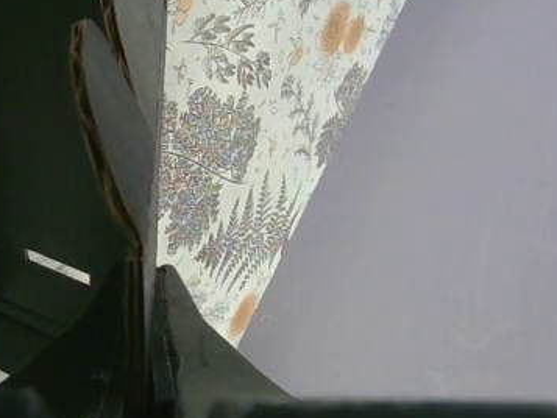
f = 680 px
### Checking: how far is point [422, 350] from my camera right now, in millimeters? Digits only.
606

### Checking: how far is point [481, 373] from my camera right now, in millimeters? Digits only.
591

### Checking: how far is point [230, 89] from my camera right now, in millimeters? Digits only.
393

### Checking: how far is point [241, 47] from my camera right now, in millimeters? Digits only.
385

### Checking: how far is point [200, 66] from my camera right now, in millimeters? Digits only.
355

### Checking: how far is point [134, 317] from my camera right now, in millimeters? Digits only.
107

